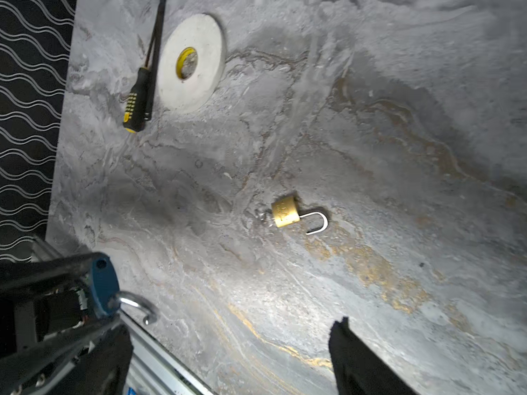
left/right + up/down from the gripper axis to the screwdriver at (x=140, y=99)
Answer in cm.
left 13.4 / up 5.9
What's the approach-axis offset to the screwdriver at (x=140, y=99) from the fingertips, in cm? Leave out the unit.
33.0
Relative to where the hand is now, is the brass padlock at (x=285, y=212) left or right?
right
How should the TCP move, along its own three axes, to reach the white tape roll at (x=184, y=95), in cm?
left 5.8 / up 6.8 / forward 28.3
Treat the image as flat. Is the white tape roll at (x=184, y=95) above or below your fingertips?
Above
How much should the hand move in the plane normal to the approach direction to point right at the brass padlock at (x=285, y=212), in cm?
right 5.6 / down 2.3
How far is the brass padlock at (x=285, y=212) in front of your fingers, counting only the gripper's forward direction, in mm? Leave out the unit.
140
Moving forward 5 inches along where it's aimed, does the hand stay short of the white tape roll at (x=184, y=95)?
Yes
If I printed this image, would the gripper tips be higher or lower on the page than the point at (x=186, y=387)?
Higher
